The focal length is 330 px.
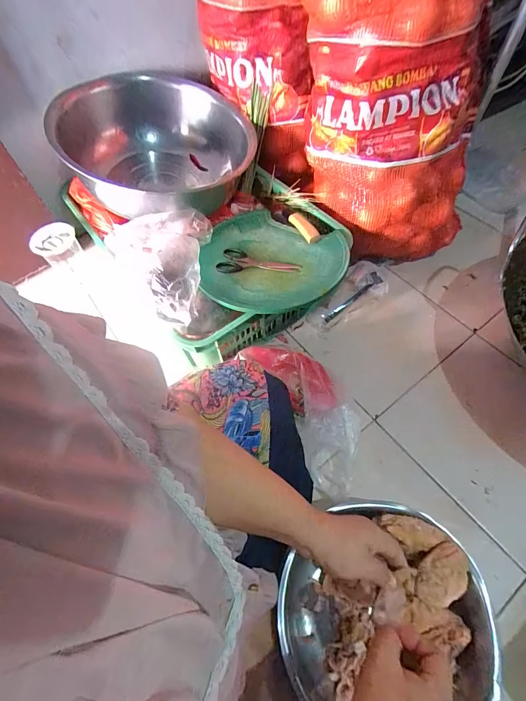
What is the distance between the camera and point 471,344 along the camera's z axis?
0.66 meters

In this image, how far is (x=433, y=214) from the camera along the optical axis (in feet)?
2.12

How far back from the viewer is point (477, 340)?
26.10 inches

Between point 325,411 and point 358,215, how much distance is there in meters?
0.39

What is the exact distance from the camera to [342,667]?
0.43m

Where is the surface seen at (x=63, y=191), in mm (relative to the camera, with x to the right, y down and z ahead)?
(-447, -355, 739)

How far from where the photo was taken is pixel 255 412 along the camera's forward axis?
0.42 metres

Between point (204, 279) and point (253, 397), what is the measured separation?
0.27 meters

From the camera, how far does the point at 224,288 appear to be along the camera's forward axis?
58.1cm

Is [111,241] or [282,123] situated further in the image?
[282,123]

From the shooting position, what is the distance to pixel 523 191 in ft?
2.86

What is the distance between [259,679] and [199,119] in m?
1.00

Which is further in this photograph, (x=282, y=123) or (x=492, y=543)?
(x=282, y=123)

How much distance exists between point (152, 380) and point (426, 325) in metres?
0.59

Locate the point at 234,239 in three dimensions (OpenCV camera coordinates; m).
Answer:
(-0.058, -0.229, 0.680)

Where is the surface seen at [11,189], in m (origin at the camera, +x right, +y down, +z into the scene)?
(-0.514, -0.330, 0.675)

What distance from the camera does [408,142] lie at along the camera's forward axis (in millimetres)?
574

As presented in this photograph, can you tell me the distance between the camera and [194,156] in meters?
0.77

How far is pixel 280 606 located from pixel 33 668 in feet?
1.08

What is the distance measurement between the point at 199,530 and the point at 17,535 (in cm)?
18.9

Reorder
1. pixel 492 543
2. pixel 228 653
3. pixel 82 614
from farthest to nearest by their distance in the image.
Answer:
pixel 492 543 > pixel 228 653 > pixel 82 614

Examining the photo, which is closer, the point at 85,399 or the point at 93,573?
the point at 93,573

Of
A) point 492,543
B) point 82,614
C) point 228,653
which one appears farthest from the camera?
point 492,543
